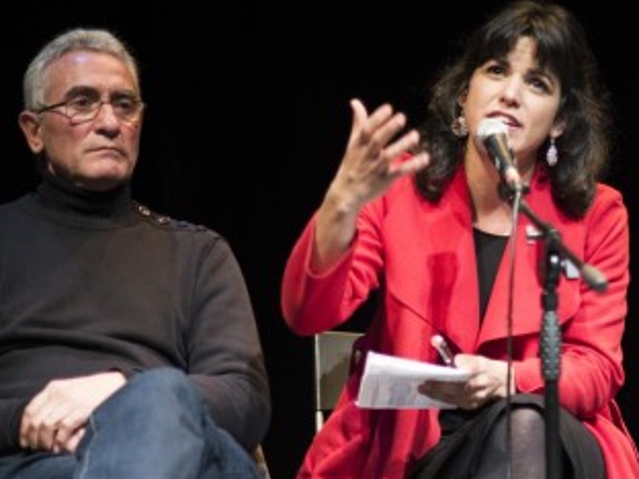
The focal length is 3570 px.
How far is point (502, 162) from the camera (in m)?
5.732
